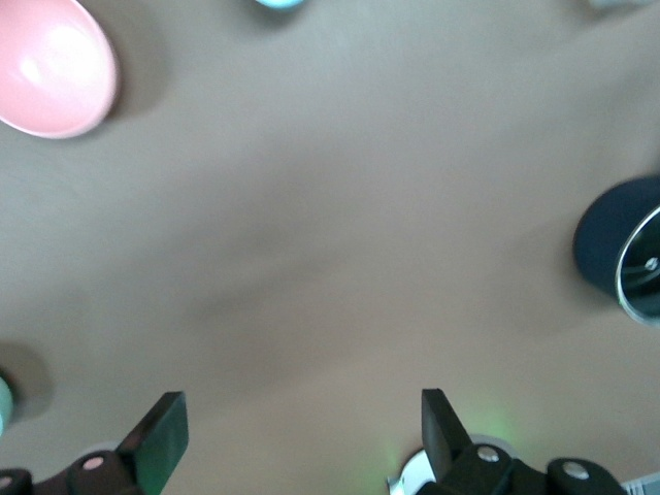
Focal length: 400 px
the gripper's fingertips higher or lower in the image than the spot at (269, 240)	lower
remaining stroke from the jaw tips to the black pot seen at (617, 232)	28.9 centimetres
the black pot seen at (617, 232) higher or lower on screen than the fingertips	higher
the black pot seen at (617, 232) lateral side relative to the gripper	right
